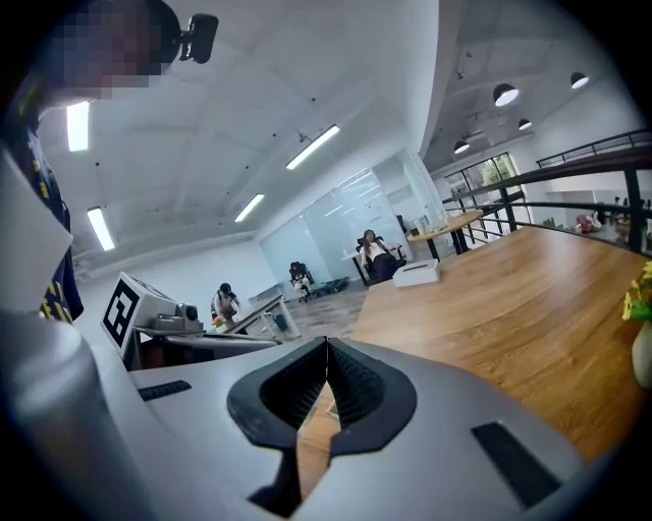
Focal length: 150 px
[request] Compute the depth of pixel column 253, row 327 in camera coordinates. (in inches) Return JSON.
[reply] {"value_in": 148.2}
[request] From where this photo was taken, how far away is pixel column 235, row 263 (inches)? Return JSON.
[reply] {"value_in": 170.5}
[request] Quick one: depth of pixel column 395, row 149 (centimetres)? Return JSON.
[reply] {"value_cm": 267.8}
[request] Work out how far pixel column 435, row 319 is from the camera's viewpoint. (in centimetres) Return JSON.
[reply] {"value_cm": 38.3}
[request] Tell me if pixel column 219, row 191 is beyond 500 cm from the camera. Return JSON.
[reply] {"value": false}
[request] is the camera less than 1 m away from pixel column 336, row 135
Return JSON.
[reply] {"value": false}
